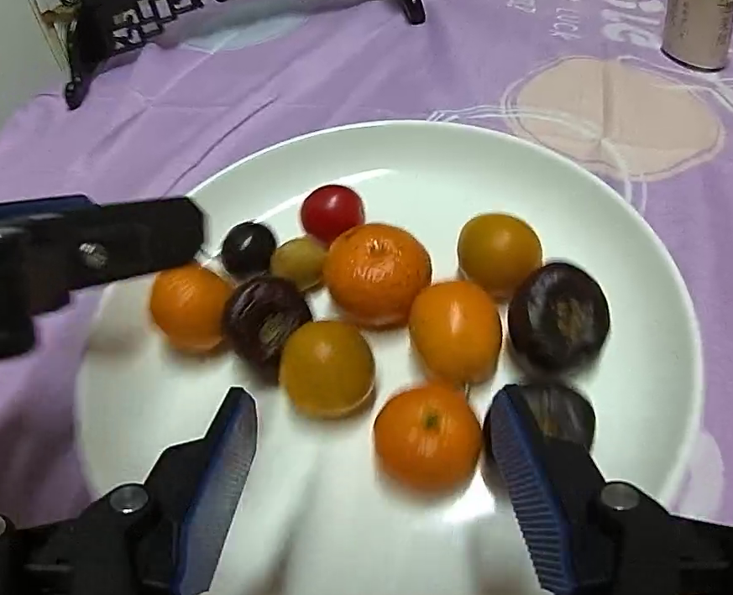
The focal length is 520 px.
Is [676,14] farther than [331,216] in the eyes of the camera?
Yes

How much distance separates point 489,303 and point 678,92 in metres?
0.28

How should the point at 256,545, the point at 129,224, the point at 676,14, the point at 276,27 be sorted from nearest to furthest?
the point at 129,224
the point at 256,545
the point at 676,14
the point at 276,27

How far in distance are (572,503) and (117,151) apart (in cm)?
40.4

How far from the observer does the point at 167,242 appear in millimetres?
125

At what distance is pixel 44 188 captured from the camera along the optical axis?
36.4cm

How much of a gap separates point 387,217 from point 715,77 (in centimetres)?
32.8

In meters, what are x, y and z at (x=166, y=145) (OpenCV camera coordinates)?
(-0.155, -0.115, 0.365)

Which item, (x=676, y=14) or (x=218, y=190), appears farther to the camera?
(x=676, y=14)

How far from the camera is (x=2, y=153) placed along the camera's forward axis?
0.43 metres

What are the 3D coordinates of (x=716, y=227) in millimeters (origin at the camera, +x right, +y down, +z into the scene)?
(194, -36, 237)

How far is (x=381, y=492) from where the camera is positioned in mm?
184

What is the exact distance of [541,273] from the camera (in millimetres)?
192

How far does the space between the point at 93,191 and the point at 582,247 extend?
326mm

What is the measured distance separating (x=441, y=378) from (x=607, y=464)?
7.1 centimetres

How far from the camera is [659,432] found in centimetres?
15.8

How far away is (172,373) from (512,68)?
13.19 inches

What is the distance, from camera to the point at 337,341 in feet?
0.61

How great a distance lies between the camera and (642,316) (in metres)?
0.19

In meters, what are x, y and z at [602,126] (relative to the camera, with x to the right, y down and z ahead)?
(0.158, -0.113, 0.307)

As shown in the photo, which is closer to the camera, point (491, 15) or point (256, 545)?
point (256, 545)

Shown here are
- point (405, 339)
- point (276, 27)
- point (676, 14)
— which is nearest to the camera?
point (405, 339)

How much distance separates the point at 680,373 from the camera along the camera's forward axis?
0.17m
